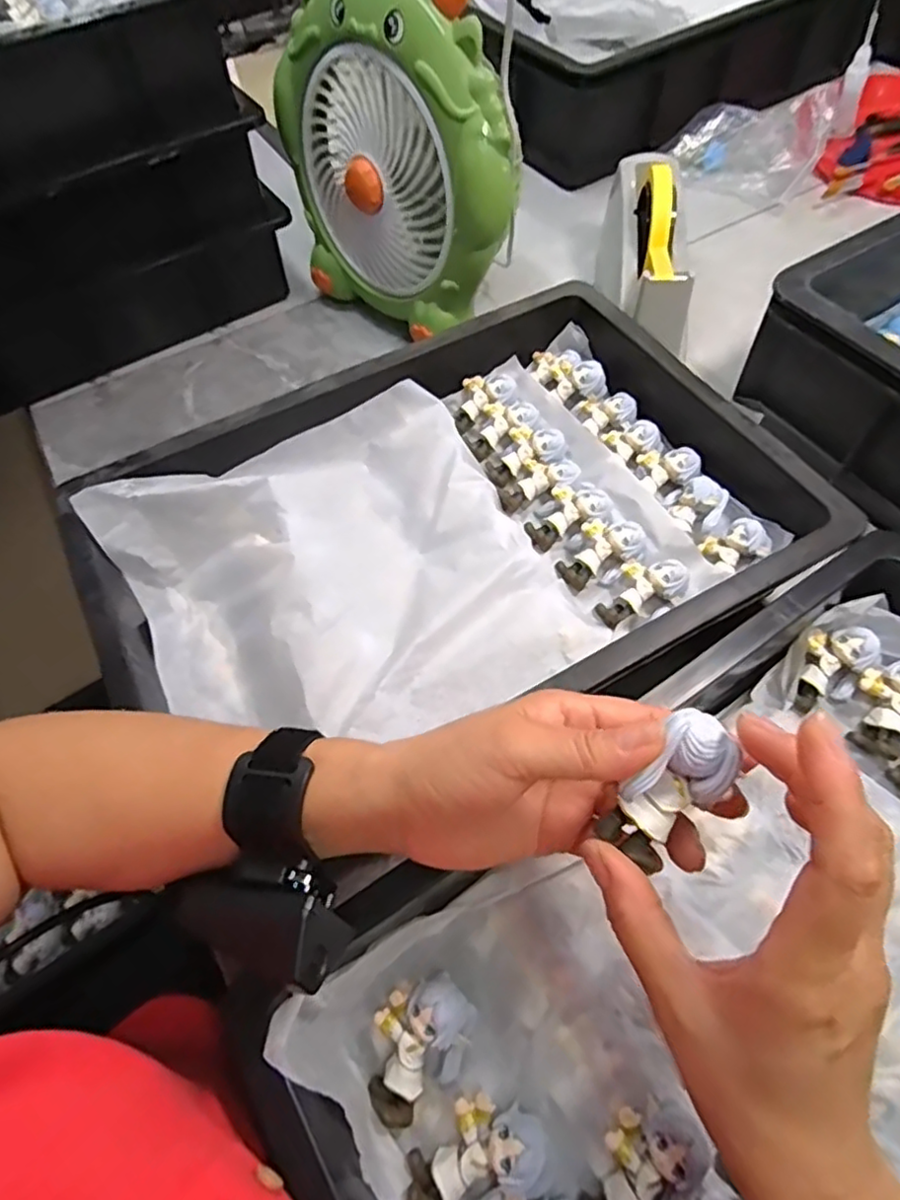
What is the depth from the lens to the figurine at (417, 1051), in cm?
30.6
